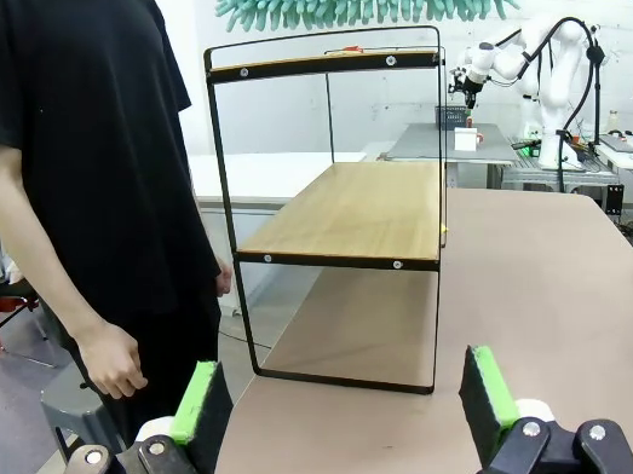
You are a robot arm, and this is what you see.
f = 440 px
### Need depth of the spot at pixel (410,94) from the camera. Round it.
approximately 3.34 metres

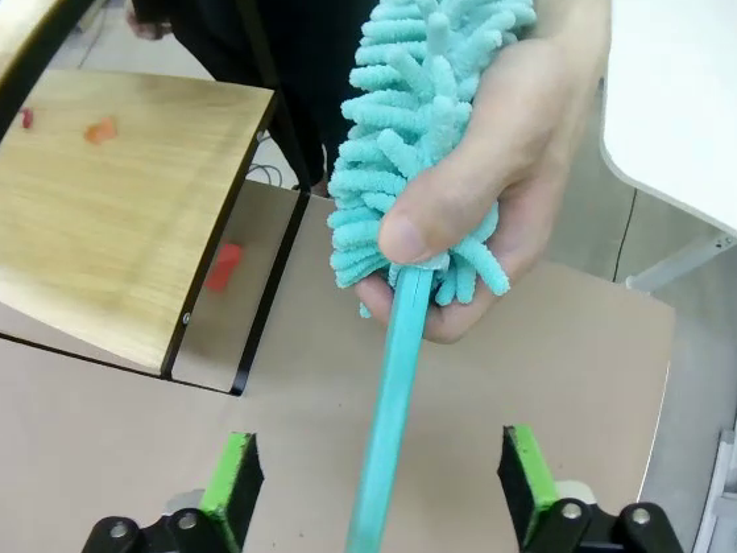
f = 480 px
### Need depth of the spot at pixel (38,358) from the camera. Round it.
approximately 0.41 metres

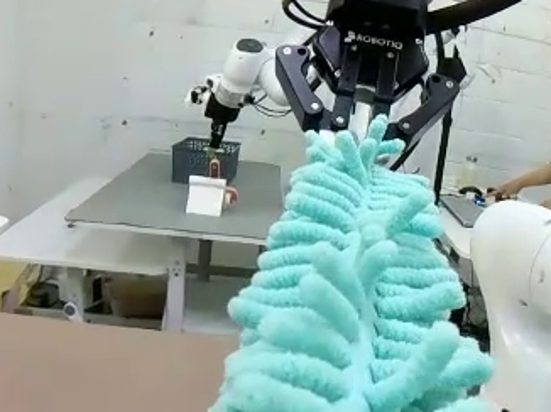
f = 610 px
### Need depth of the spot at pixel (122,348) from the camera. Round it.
approximately 0.76 metres

